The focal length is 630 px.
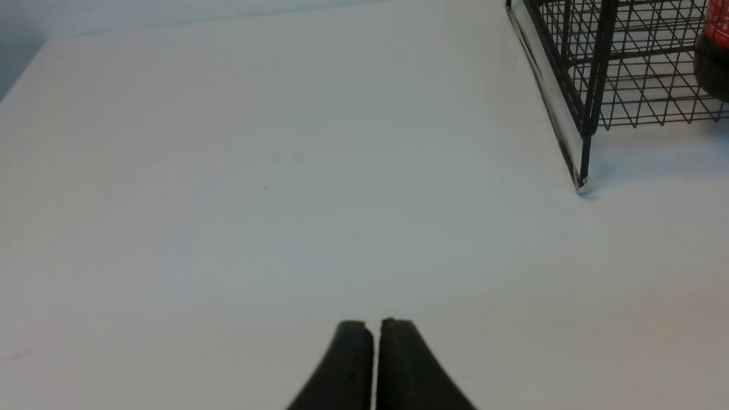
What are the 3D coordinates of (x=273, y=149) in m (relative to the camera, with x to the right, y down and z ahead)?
(-0.060, -0.036, 0.417)

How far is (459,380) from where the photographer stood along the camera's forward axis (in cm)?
27.2

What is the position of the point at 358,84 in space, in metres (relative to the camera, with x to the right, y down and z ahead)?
(-0.005, -0.088, 0.465)

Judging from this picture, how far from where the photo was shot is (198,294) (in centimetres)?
32.9

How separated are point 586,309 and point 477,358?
0.06 m

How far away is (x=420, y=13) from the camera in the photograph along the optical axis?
1.770 feet

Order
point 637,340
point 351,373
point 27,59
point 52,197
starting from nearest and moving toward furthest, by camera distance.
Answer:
point 351,373
point 637,340
point 52,197
point 27,59

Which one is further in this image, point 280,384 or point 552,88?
point 552,88

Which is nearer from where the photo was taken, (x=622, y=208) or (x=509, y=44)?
(x=622, y=208)

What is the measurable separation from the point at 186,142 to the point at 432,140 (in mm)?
167

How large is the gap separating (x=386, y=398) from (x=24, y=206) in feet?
1.23

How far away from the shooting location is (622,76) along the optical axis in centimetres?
41.7

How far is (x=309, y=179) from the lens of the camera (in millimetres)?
389

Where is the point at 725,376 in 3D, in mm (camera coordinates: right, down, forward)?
(148, 70, 261)

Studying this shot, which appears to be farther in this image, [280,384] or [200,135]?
[200,135]

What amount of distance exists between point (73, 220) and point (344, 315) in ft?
0.62

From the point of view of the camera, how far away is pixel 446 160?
0.39m

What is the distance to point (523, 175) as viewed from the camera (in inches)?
14.55

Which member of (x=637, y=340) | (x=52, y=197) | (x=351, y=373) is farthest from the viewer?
(x=52, y=197)

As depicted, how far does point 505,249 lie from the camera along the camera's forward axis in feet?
1.07

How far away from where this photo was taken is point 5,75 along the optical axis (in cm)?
60.3

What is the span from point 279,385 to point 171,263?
10.6 cm

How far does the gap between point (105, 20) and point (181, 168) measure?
24.0 cm
